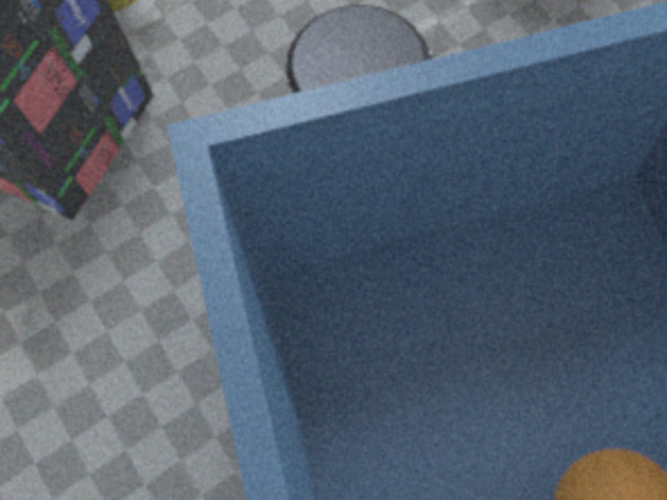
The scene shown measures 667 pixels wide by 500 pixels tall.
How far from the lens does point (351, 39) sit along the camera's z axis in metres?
0.43

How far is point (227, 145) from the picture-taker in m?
0.35

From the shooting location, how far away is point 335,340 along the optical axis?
0.49 m

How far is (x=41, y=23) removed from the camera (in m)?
0.42

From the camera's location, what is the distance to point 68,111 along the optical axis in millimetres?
476

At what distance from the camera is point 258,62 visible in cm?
56.2

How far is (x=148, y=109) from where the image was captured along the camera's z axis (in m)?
0.55
